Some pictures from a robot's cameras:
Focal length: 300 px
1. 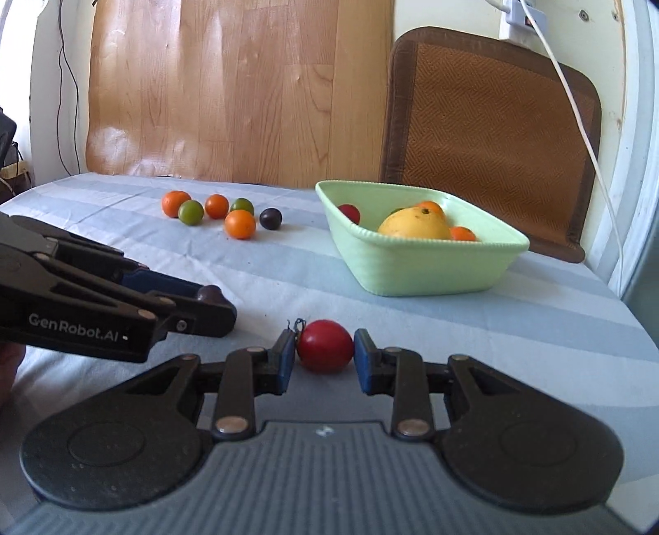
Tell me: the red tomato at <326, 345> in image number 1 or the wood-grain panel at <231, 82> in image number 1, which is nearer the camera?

The red tomato.

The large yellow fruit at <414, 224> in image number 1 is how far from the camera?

0.216 m.

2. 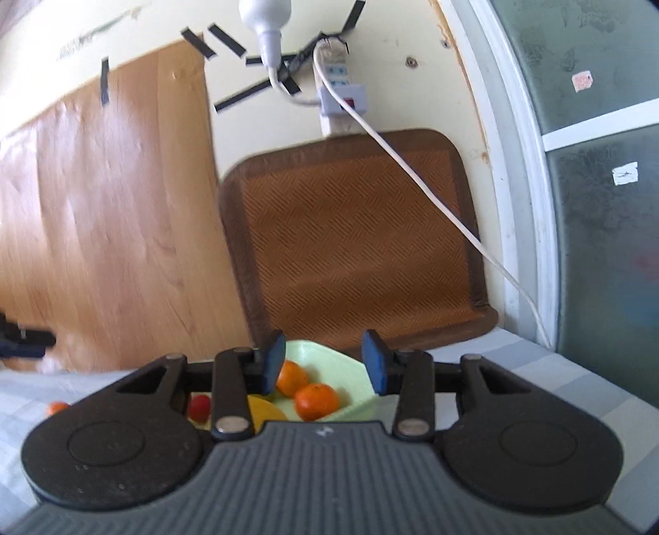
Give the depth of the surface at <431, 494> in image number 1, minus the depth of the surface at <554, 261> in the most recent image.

-0.305 m.

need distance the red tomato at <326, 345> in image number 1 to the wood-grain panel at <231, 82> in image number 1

0.533 m.

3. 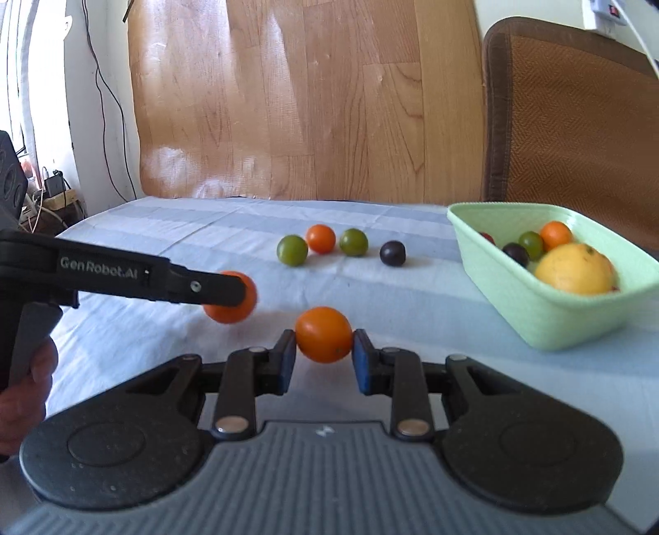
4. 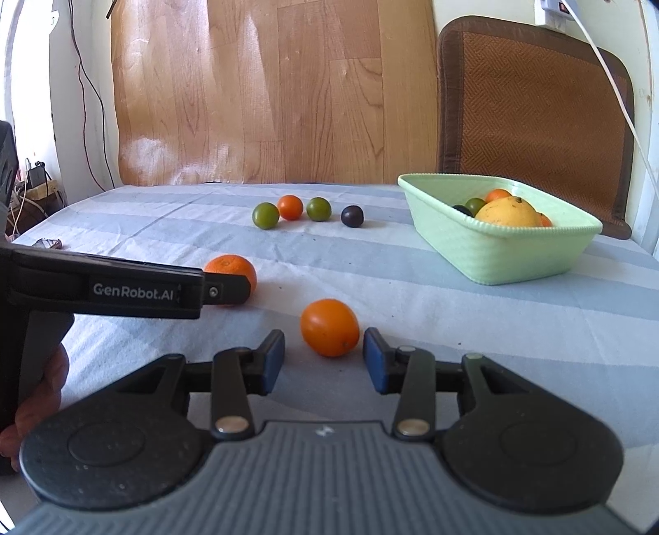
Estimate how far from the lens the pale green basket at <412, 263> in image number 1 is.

0.203 m.

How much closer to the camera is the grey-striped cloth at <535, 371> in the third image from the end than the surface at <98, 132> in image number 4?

0.406 m.

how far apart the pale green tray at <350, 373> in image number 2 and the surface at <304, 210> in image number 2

0.250 m.

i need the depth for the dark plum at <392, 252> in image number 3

0.267 m.

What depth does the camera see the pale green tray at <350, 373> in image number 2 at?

0.254 m.

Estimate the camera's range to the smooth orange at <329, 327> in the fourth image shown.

0.138 m.

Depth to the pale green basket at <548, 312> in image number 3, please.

0.137 m.

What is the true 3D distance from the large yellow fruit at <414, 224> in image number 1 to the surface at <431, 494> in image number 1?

0.197 m.

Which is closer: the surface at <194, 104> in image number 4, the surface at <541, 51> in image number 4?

The surface at <541, 51> in image number 4.

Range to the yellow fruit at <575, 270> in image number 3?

0.144 m.

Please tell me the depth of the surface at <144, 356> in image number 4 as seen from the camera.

0.164 m.

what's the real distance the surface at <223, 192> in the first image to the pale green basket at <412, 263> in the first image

0.365 m.

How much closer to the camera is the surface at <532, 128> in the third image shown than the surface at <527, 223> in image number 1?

0.121 m.

